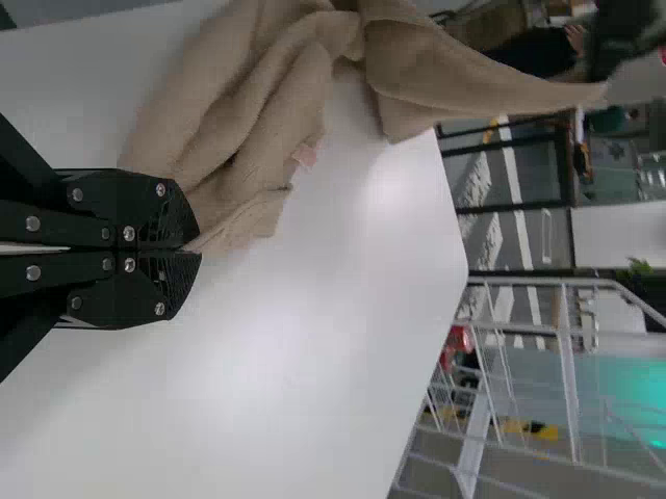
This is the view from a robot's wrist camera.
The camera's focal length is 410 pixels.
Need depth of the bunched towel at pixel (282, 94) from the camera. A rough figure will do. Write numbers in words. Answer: Thirty-five centimetres
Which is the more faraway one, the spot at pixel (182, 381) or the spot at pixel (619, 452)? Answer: The spot at pixel (619, 452)
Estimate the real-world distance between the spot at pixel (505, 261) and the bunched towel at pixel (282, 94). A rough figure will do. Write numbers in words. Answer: Four hundred eighty-eight centimetres
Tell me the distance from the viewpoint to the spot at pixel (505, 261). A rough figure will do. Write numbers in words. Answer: Four hundred seventy-nine centimetres
